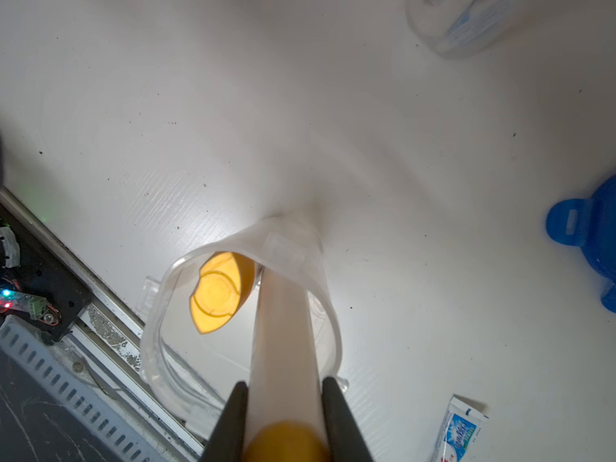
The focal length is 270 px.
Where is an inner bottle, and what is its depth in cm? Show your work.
Position in the image: (216, 292)
Edge pixels: (196, 285), (244, 302)
Apparent size = sqrt((244 - 196)**2 + (302 - 285)**2) = 51 px
Actual size ~ 2.4 cm
Depth = focal length * actual size / apparent size = 270 * 2.4 / 51 = 12.7 cm
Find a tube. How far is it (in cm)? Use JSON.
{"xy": [453, 442], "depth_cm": 25.6}
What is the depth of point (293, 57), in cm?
21.5
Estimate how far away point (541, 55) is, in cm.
20.2
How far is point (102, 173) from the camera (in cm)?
24.1
